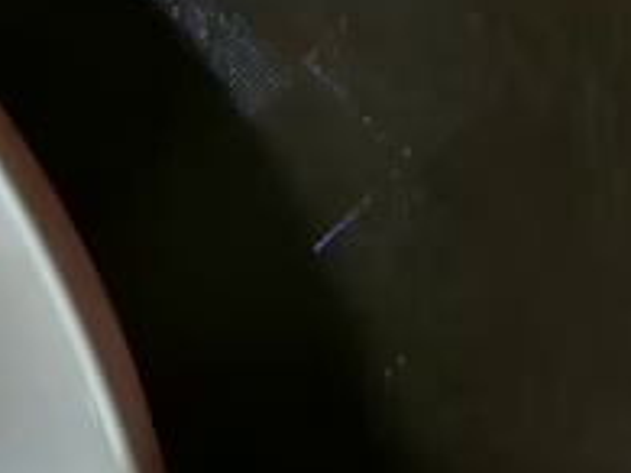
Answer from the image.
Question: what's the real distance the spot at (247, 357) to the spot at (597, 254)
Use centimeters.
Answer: 3.3 centimeters

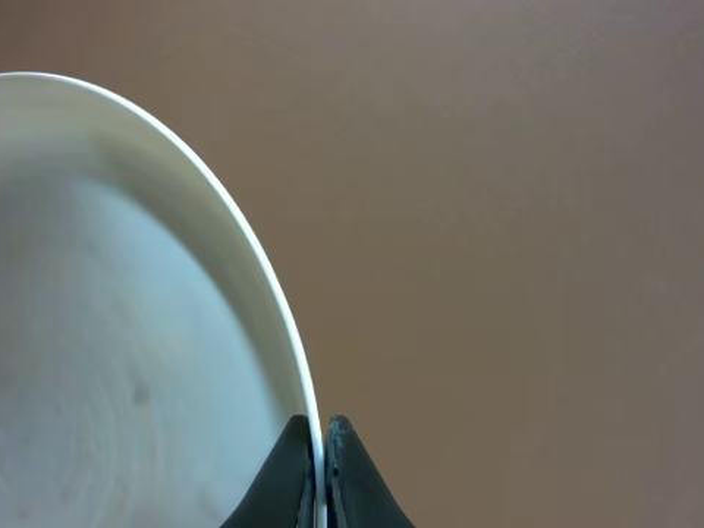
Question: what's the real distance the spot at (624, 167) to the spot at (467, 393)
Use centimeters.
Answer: 25.4 centimeters

